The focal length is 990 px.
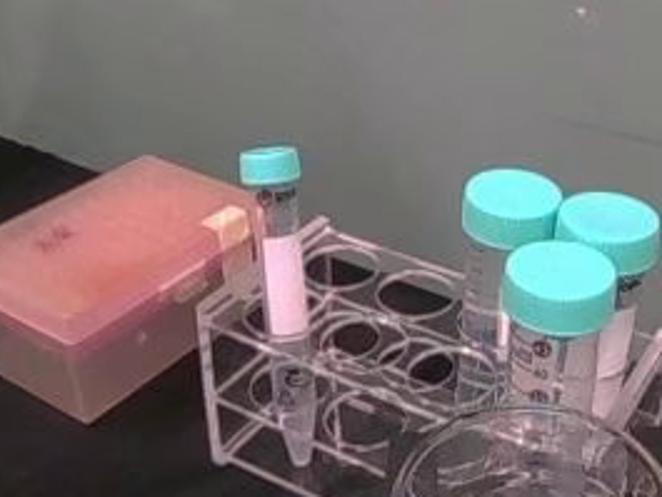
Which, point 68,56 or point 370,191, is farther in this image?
point 68,56

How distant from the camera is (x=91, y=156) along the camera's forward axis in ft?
3.575

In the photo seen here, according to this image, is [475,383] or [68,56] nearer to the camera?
[475,383]

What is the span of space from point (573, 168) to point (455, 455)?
608mm

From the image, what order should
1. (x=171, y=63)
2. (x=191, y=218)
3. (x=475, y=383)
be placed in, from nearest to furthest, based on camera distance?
(x=475, y=383)
(x=191, y=218)
(x=171, y=63)

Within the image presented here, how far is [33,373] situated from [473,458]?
31.4 cm

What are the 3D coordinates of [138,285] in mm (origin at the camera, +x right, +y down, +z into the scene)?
(-77, 14, 419)

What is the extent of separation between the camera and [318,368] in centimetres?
36.6

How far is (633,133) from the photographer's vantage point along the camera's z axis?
0.686 meters

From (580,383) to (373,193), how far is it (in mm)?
578

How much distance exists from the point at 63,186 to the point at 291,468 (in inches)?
10.69

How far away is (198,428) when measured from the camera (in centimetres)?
42.2

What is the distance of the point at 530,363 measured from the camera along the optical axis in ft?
0.969

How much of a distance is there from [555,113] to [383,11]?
0.530 ft

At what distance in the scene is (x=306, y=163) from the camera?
90.0cm

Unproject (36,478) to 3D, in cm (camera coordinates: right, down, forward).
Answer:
(-11.0, 8.6, 40.5)

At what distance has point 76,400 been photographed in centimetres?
42.1

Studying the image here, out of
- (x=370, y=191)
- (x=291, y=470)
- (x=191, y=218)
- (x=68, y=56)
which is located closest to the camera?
(x=291, y=470)

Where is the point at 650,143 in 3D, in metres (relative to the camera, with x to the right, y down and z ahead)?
(0.229, -0.074, 0.681)

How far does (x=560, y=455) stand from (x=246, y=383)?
260 millimetres

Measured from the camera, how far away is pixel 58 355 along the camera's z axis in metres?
0.410

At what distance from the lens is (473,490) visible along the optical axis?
15.4cm

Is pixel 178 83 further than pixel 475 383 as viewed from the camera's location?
Yes
